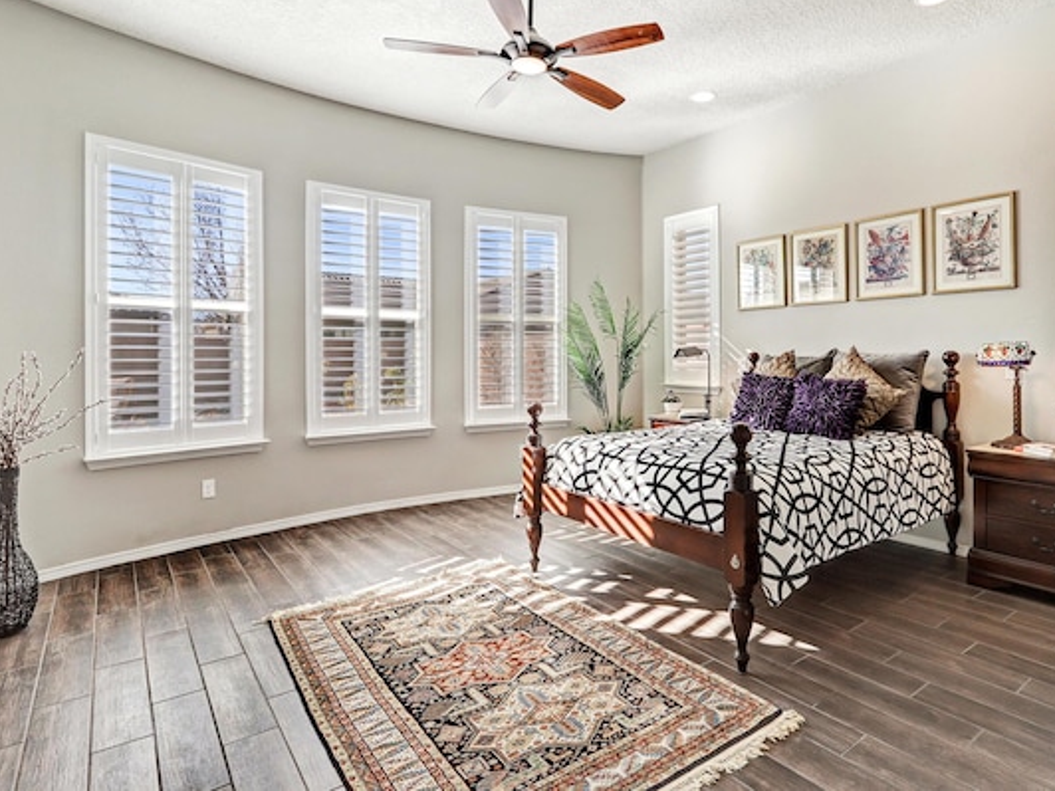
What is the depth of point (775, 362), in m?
4.301
